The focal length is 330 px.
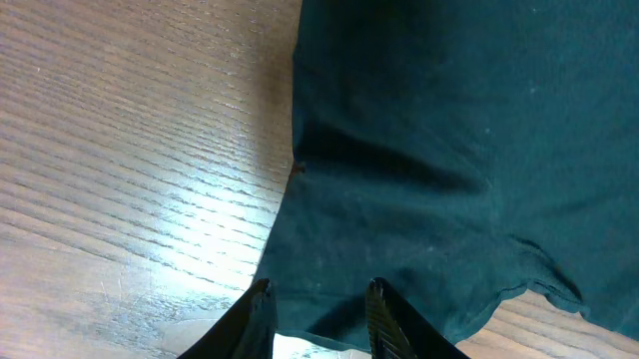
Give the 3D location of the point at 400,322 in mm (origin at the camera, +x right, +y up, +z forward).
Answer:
(16, -29, 66)

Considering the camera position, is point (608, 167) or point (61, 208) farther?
point (608, 167)

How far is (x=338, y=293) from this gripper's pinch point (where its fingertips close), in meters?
0.09

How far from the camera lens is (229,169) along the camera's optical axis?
161 millimetres

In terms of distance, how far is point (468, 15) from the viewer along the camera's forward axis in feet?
0.52

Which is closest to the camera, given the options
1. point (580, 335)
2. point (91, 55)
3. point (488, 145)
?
point (91, 55)

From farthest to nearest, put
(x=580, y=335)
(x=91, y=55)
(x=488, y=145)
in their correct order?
(x=580, y=335), (x=488, y=145), (x=91, y=55)

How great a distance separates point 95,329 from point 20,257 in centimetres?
5.1

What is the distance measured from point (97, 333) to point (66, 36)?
148 millimetres

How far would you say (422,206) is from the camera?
17.7 cm

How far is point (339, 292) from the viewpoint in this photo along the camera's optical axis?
0.18m

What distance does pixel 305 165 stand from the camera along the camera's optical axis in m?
0.17

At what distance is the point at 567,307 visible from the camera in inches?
7.96

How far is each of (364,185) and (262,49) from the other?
0.276 feet

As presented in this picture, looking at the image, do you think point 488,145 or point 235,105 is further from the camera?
point 488,145

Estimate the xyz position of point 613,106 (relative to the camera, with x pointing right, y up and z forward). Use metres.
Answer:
(0.164, 0.042, 0.180)

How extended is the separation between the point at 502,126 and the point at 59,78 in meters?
0.22

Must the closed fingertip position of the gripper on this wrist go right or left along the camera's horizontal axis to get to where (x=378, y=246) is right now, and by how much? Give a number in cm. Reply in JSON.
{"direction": "right", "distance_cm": 3.2}

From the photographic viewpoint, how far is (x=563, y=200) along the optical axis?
188mm

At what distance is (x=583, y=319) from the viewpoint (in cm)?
21.0

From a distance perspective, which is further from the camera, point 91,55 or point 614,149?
point 614,149

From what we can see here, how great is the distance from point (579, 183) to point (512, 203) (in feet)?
0.14

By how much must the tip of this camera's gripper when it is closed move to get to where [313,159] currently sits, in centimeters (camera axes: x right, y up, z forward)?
(-0.4, 4.4, 6.9)

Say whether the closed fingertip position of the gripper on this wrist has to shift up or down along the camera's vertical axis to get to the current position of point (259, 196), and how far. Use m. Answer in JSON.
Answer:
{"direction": "up", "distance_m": 0.025}

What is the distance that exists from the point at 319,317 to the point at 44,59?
7.21 inches

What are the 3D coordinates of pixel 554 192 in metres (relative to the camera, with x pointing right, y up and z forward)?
(0.135, -0.008, 0.187)

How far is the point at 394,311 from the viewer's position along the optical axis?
0.07m
